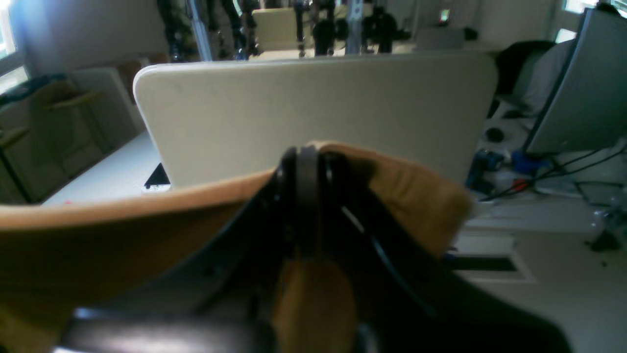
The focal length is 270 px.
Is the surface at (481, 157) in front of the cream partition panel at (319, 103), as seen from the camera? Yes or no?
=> no
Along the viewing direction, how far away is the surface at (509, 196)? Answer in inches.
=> ~33.8 in
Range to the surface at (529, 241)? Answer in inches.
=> ~28.2 in
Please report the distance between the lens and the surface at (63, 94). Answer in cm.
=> ~187.1 cm
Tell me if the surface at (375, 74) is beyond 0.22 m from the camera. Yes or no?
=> yes
